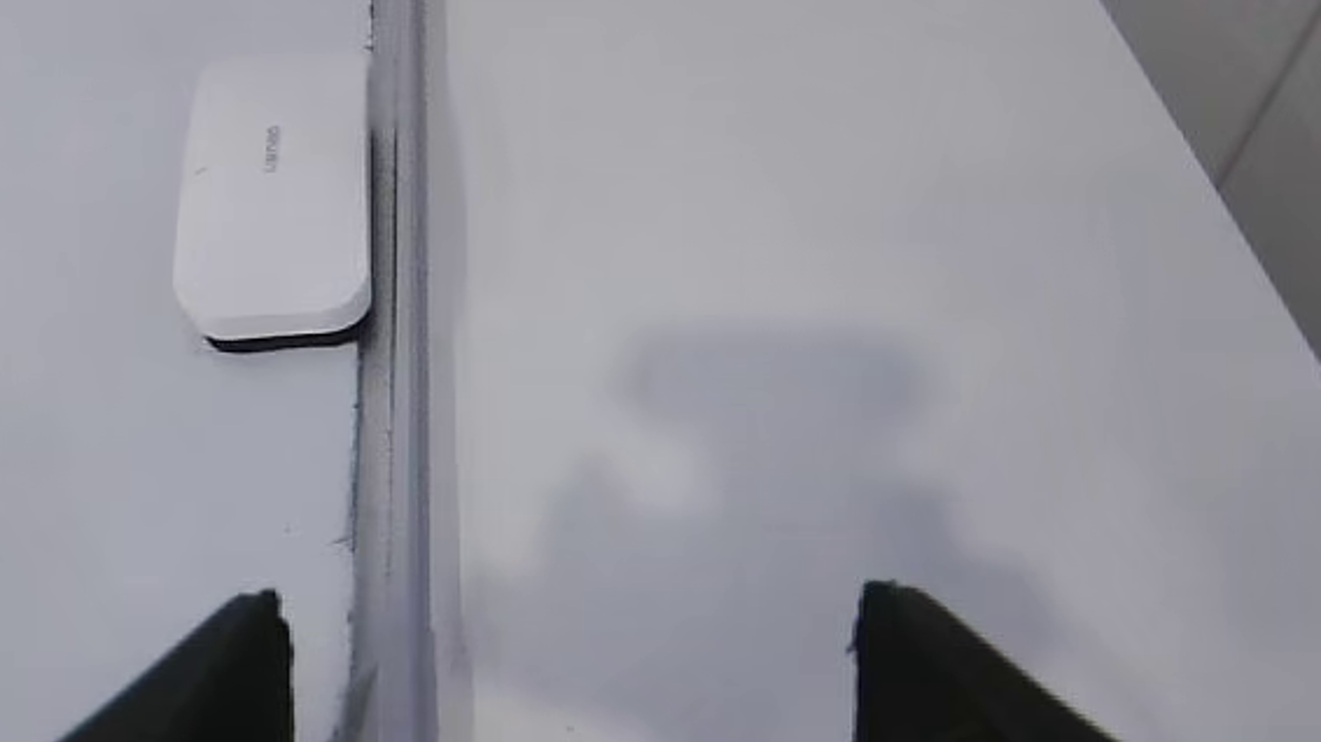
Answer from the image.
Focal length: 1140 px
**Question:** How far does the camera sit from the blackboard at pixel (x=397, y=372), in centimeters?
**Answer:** 37.3 cm, roughly.

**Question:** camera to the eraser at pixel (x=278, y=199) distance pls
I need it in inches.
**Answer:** Looks like 14.8 in.

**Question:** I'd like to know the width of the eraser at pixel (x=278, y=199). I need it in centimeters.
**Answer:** Around 6.2 cm, I'd say.

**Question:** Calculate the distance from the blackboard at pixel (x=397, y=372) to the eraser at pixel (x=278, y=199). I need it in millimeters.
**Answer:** ~69 mm

